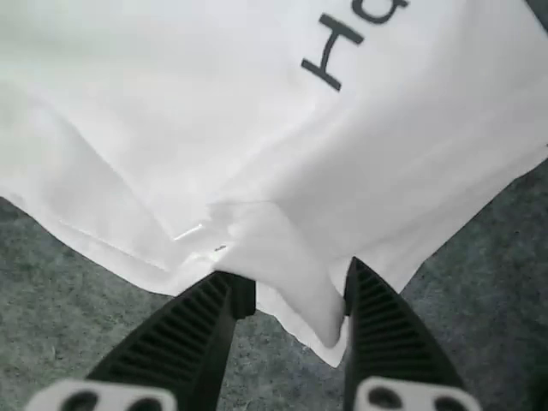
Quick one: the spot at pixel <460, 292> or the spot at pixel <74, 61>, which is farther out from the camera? spot at pixel <460, 292>
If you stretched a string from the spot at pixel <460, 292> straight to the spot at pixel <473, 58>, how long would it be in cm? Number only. 10
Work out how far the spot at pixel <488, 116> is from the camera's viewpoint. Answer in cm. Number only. 13
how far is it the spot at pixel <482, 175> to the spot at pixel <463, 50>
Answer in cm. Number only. 4
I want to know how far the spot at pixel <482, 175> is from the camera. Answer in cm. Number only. 14
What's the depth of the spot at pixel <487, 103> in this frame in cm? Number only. 13
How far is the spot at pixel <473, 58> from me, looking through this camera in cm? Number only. 12
